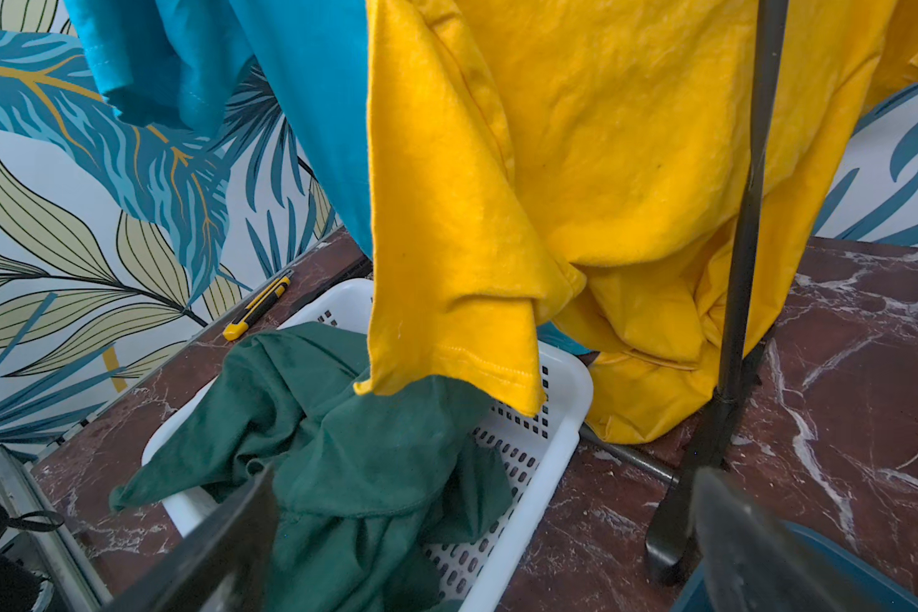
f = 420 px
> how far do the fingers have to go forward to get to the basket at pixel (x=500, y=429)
about 0.240 m
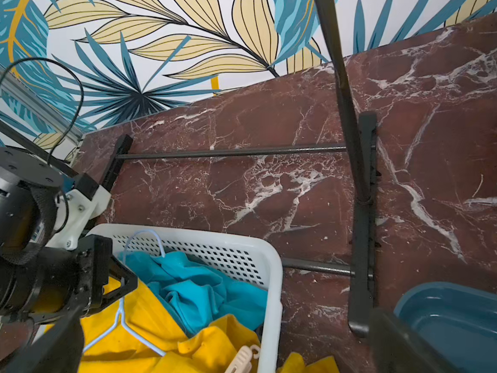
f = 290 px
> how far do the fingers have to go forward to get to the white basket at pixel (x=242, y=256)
about 0.218 m
